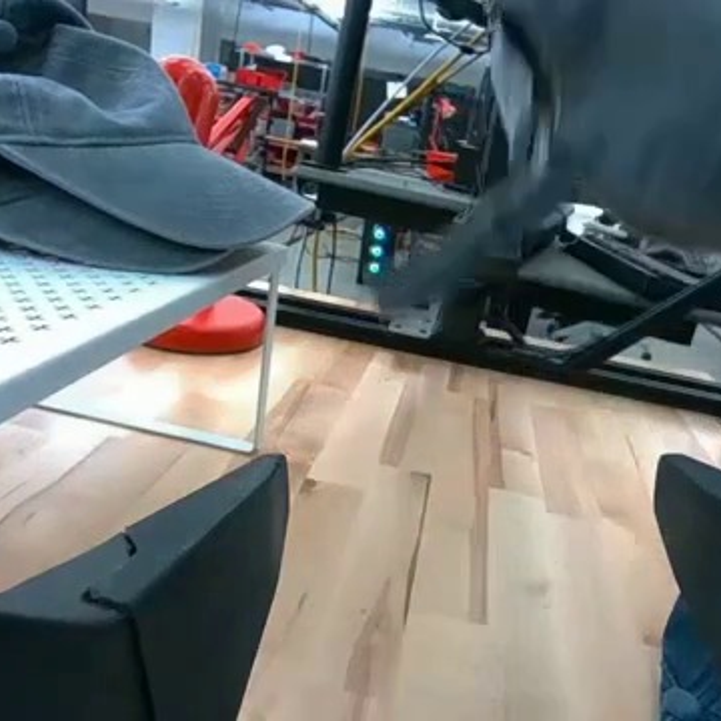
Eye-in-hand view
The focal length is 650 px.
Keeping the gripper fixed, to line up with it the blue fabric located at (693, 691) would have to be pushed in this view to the left.
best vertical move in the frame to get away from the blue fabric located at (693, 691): up
